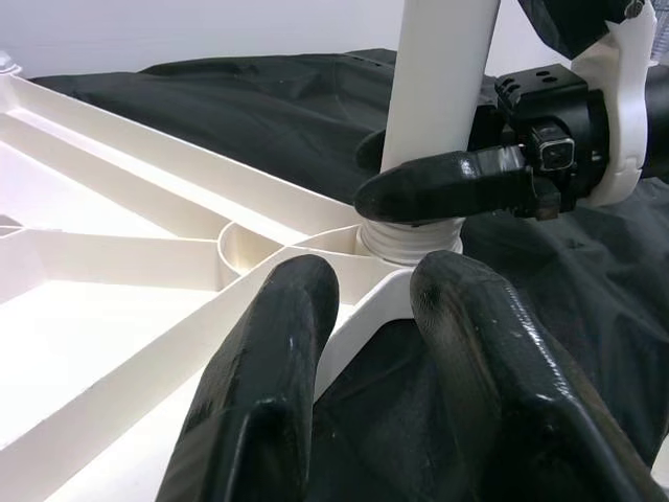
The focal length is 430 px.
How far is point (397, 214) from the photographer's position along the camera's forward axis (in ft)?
0.569

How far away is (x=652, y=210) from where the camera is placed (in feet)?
0.999

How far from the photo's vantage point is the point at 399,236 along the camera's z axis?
0.610 feet

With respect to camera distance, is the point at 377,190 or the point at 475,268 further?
the point at 377,190

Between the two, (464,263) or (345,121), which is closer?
(464,263)

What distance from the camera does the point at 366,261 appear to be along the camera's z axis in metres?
0.193

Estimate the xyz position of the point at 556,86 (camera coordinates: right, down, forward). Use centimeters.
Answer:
(8.5, -6.4, 16.5)

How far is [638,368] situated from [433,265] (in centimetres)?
16.2

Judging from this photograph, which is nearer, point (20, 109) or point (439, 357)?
point (439, 357)

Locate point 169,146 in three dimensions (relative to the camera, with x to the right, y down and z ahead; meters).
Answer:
(-0.110, -0.068, 0.280)

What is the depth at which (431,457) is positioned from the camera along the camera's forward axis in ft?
0.474

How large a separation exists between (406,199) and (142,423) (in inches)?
4.93

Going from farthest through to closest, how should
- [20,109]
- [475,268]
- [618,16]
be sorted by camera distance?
[20,109] → [618,16] → [475,268]

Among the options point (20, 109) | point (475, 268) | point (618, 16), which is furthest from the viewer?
point (20, 109)

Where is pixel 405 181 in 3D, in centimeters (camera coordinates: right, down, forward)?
(2.7, -2.7, 16.8)

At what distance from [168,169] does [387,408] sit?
0.212m

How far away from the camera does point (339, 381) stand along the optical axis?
0.168 metres

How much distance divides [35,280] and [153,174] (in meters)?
0.110

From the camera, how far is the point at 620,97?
15.5 cm

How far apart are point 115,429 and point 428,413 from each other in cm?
10.8

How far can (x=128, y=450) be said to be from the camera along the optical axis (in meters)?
0.138

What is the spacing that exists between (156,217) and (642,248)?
0.983ft

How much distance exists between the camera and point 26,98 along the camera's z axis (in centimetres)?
35.6
